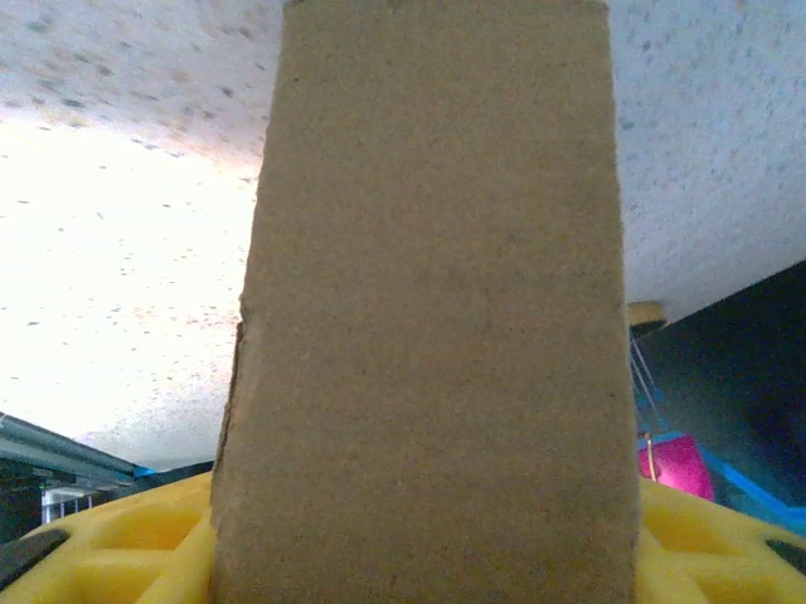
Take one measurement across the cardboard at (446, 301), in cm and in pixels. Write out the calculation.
Actual size ~ 4.9 cm
Edges: (242, 301), (622, 301)
Size in pixels = 622 - 242 = 380 px
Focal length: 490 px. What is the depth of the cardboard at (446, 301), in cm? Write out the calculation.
Distance from the camera = focal length * actual size / size in pixels = 490 * 4.9 / 380 = 6.3 cm
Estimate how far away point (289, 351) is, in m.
0.063
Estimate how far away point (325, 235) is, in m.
0.066
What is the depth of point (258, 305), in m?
0.064
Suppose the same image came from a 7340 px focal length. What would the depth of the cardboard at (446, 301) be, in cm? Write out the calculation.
Distance from the camera = focal length * actual size / size in pixels = 7340 * 4.9 / 380 = 94.6 cm
